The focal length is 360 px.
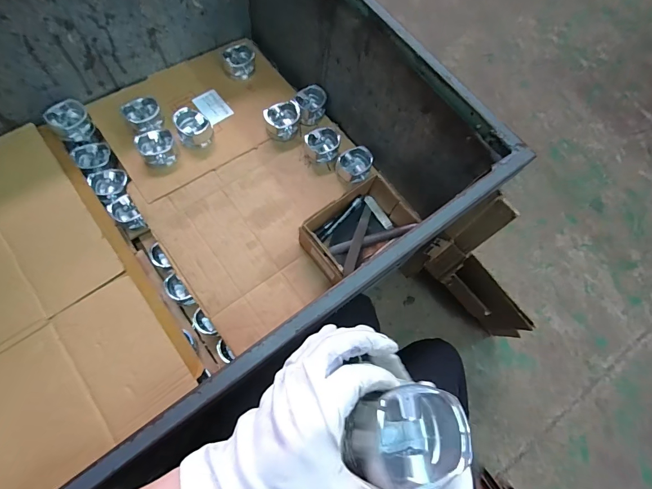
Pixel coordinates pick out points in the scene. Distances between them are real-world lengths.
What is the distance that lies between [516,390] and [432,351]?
0.645 metres

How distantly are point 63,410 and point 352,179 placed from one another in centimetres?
67.2

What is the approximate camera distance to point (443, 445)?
26.2cm

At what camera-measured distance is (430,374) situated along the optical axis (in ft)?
1.802

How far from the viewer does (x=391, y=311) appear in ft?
3.582

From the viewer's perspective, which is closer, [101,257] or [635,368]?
[101,257]

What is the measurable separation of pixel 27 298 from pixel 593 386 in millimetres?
1439

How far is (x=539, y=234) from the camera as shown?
1253 mm

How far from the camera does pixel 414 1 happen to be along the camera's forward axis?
1.562 m

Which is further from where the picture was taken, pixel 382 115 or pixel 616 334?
pixel 616 334

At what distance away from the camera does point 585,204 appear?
1.289 meters

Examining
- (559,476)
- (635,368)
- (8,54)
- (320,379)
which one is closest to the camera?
(320,379)

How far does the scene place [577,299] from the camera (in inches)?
45.68

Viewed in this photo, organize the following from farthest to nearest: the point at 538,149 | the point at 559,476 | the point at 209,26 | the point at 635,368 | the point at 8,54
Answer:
the point at 538,149, the point at 635,368, the point at 559,476, the point at 209,26, the point at 8,54

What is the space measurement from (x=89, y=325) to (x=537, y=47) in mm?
1923

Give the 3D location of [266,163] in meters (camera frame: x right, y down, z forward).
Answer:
(-0.133, -0.182, 0.800)

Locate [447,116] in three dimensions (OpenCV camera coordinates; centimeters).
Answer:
(18.9, -19.8, 55.3)

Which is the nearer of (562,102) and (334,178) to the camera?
(334,178)

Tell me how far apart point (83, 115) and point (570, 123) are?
5.323 feet

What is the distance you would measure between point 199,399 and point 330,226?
448 mm

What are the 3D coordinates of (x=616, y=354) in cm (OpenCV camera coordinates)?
(89.5, 33.9, 110.0)

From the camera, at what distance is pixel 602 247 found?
1238 millimetres

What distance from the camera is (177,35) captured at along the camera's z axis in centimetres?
82.0
